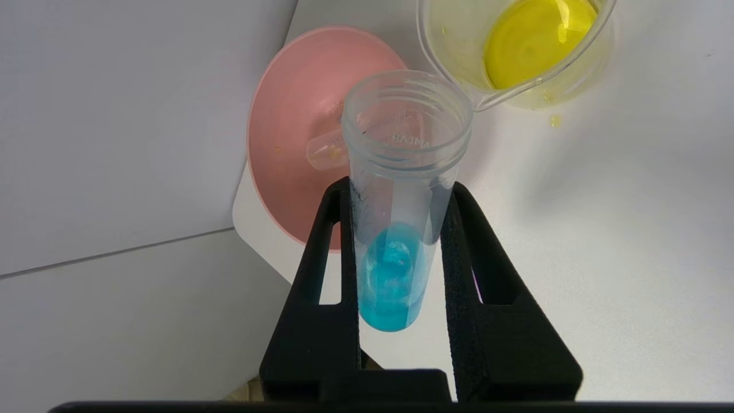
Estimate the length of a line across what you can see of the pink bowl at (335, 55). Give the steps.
Actual size ≈ 14.2 cm
Edges: (262, 203), (357, 28)
Apparent size = sqrt((357 - 262)^2 + (203 - 28)^2) = 199 px
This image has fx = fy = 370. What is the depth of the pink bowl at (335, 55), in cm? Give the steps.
Distance = focal length * actual size / apparent size = 370 * 14.2 / 199 = 26.4 cm
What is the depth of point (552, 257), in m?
0.26
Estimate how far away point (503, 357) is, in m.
0.07
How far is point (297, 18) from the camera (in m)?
0.34
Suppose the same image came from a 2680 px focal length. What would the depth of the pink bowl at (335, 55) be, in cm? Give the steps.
Distance = focal length * actual size / apparent size = 2680 * 14.2 / 199 = 191.2 cm
